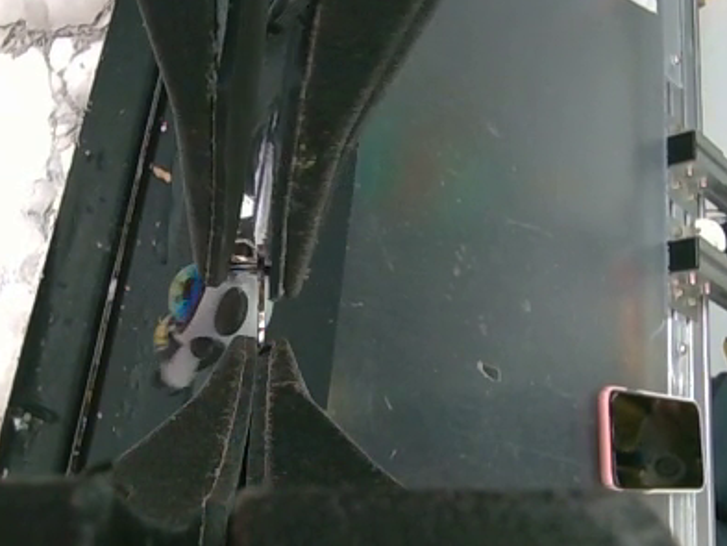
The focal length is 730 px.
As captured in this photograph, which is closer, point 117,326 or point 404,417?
point 117,326

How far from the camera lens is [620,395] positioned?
0.59 meters

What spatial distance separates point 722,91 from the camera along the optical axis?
90.17 inches

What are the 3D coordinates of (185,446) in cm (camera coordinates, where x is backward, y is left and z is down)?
(-8.8, 2.2, 2.1)

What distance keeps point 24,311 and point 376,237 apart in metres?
0.21

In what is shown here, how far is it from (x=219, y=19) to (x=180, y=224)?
0.25 m

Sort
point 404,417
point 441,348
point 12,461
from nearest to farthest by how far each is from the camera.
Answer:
point 12,461, point 404,417, point 441,348

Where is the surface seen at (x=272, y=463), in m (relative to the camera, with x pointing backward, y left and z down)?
(-0.082, 0.010, 0.022)

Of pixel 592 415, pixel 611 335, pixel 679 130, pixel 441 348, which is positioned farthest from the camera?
pixel 679 130

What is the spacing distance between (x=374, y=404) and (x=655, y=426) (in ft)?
1.04

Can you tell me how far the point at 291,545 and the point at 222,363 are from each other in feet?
0.31

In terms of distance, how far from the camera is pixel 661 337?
65.9cm

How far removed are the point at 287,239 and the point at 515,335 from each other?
15.81 inches

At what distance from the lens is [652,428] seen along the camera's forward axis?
611 mm

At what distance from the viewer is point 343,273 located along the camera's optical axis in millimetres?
403

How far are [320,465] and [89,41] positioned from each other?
0.961 ft

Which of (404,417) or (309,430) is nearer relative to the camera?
(309,430)

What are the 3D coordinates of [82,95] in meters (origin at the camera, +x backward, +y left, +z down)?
(-0.311, 0.126, -0.079)

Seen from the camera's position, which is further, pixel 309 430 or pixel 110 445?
pixel 110 445

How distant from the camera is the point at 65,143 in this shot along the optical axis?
0.992ft

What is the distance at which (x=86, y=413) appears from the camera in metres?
0.29

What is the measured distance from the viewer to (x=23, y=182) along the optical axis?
0.941 ft

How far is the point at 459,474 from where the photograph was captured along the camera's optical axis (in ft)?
1.47
